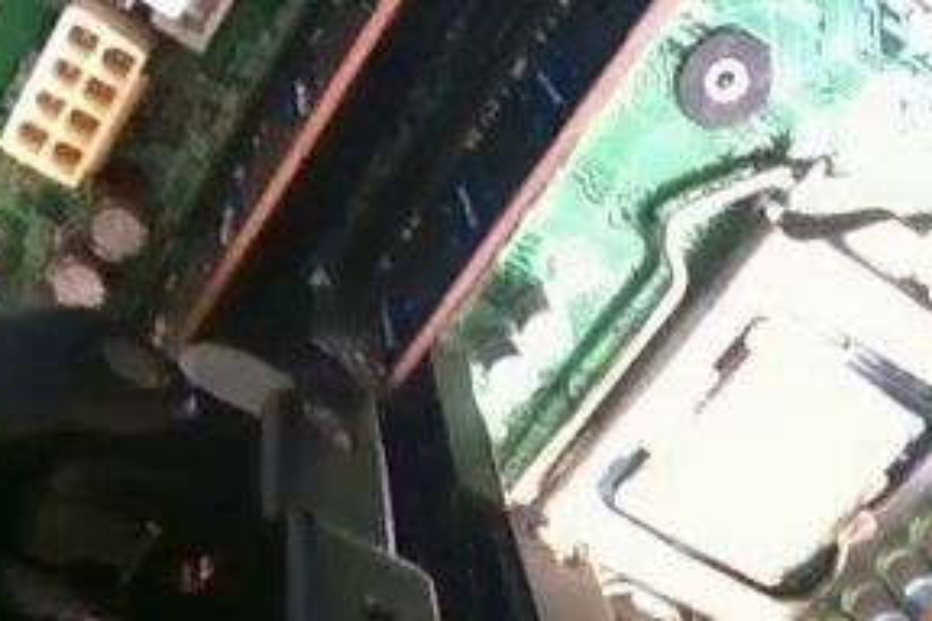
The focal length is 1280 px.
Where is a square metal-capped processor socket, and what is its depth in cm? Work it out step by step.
Pixel: (810, 392)
Edge pixels: (629, 580), (907, 291)
Apparent size = sqrt((907 - 629)**2 + (580 - 291)**2) = 401 px
Physical size ~ 5.5 cm
Distance = focal length * physical size / apparent size = 1280 * 5.5 / 401 = 17.6 cm
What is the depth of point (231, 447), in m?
0.111
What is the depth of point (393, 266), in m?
0.153
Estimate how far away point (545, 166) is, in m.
0.129
